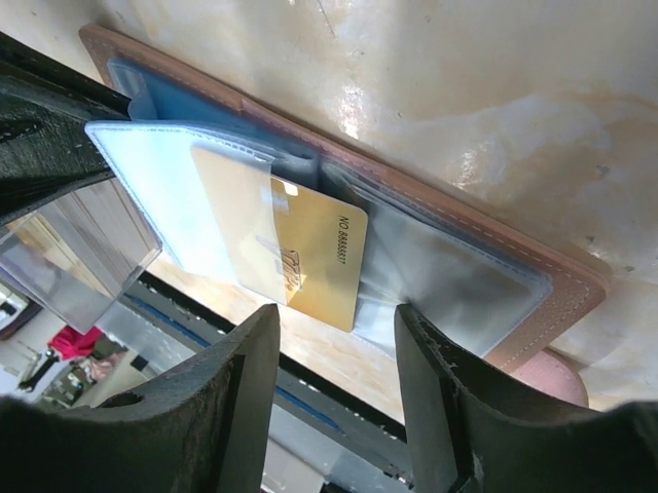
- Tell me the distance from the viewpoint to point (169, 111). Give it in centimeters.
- 13.5 cm
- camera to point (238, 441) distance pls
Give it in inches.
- 3.4 in
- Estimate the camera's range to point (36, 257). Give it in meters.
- 0.192 m
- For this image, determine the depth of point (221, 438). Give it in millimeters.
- 77 mm
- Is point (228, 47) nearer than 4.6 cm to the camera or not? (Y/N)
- N
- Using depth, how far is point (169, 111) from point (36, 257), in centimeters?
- 10.4 cm
